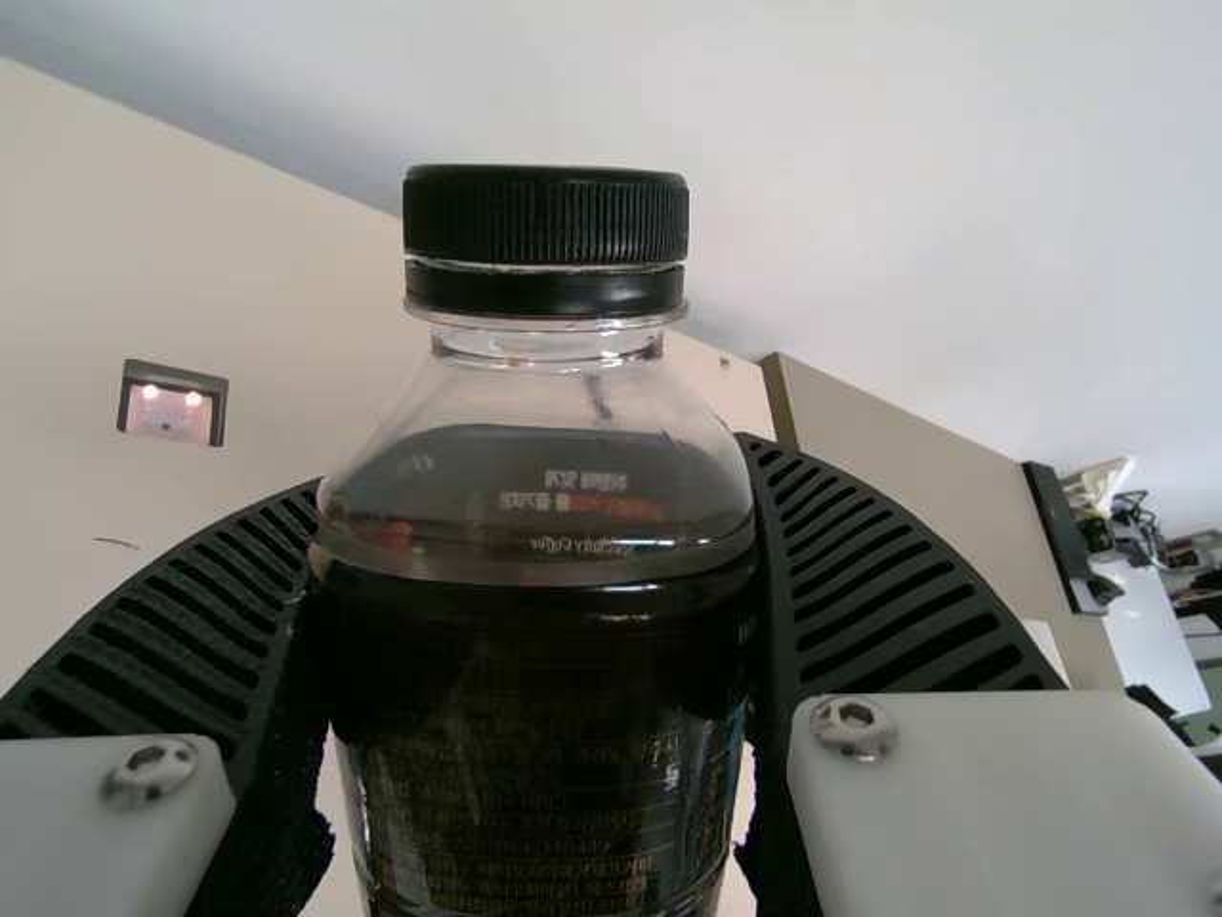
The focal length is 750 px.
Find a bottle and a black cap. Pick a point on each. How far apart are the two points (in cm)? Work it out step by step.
Bottle: at (531, 553), depth ≈ 8.5 cm
Black cap: at (608, 224), depth ≈ 9.0 cm
Offset across the image ≈ 4.0 cm
Depth offset = 9.0 − 8.5 = 0.5 cm
Straight-line distance = √(offset across the image² + depth offset²) = √(4.0² + 0.5²) = 4.0 cm
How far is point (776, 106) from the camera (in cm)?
65.3
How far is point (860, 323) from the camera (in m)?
1.006
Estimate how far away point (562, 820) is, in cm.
9.1
